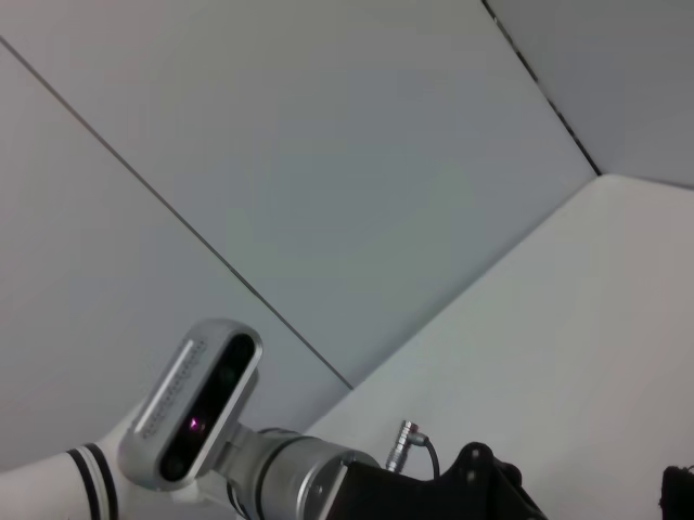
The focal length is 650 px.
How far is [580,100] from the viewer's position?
0.731 m

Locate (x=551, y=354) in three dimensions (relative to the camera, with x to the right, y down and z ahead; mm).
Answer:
(183, 87, 613)

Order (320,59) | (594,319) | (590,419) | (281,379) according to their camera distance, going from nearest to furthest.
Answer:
(590,419), (594,319), (320,59), (281,379)

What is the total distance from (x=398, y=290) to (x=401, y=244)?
59 mm

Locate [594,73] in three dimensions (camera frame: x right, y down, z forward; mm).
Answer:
(247, -194, 680)

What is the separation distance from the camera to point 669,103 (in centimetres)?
61.4

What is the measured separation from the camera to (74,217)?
26.90 inches

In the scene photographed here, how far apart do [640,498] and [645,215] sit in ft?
1.083

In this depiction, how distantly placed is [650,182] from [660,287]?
179 millimetres

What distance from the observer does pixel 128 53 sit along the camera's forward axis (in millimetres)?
653

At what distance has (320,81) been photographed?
705 millimetres

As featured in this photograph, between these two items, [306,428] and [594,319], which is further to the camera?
[306,428]

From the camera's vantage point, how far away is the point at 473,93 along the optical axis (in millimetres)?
749

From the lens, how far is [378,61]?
713 millimetres

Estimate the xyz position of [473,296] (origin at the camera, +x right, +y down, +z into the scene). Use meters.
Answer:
(0.142, 0.041, 0.782)

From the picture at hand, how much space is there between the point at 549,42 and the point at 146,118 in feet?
1.411

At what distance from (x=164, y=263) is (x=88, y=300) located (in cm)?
8.8

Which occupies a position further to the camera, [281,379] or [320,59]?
[281,379]

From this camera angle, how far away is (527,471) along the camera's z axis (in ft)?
1.735

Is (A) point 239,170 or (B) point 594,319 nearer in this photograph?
(B) point 594,319

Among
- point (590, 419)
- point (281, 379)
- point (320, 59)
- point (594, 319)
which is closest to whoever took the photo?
point (590, 419)

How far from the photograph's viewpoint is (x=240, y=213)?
724 mm

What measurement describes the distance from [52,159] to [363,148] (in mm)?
322
